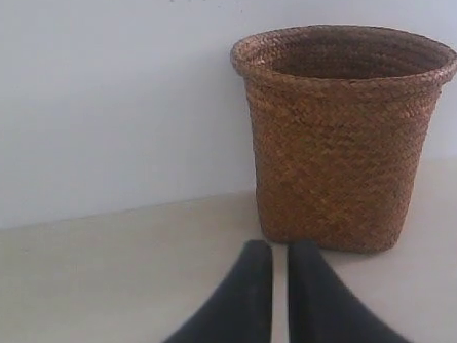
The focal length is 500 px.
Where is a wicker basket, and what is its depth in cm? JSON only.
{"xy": [343, 97], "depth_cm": 46.8}
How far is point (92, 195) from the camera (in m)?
0.650
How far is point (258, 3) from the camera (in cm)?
60.2
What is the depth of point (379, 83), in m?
0.456
